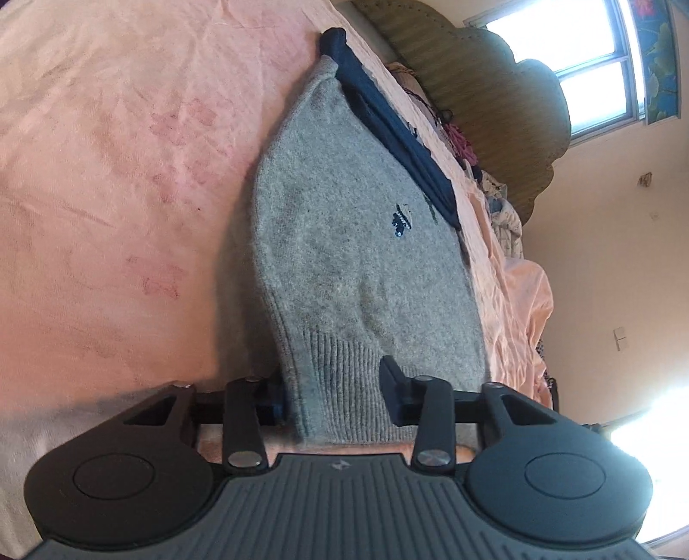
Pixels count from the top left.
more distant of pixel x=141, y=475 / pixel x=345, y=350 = pixel x=345, y=350
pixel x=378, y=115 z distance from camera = 0.382 meters
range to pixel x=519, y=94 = 1.354 meters
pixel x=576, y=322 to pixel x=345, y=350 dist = 2.470 meters
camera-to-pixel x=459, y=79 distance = 1.335 meters
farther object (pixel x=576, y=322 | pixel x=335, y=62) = pixel x=576, y=322
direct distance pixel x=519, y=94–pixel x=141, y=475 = 2.005 meters
